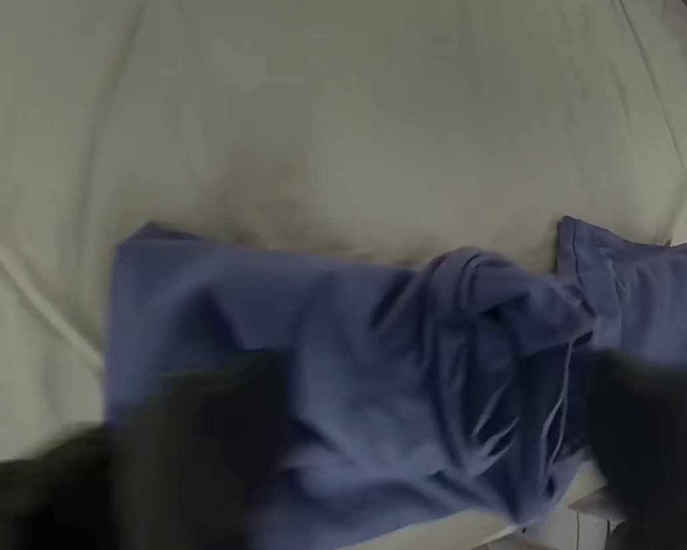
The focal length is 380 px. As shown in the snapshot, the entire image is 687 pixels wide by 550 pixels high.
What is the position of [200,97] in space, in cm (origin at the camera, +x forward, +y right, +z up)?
(21.0, -9.4, 10.3)

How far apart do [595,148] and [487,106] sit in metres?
0.127

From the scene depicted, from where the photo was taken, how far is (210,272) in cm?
14.2

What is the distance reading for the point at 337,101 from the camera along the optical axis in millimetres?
231

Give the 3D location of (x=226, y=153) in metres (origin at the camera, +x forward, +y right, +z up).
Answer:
(0.208, -0.070, 0.066)

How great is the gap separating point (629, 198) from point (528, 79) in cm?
15.5

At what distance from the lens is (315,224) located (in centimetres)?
21.1

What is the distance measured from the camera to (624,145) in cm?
29.9

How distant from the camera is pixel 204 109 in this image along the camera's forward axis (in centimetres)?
20.9

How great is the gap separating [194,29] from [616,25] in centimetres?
57.3

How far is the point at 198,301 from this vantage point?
143 mm

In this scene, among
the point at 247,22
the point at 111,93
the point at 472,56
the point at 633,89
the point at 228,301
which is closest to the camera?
the point at 228,301

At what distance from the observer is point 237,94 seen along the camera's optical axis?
0.217 metres

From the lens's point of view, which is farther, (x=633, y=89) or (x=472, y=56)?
(x=633, y=89)

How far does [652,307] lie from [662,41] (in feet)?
2.025

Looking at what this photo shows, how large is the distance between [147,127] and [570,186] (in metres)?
0.314

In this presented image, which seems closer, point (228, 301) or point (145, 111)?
point (228, 301)

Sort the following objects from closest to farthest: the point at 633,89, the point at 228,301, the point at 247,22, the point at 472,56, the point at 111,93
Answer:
1. the point at 228,301
2. the point at 111,93
3. the point at 247,22
4. the point at 472,56
5. the point at 633,89

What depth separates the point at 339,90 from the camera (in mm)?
233

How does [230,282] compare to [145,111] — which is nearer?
[230,282]

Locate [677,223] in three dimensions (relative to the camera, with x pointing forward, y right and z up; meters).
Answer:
(0.295, 0.355, 0.036)

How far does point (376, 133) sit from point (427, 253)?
0.281 ft

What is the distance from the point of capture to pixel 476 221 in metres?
0.236
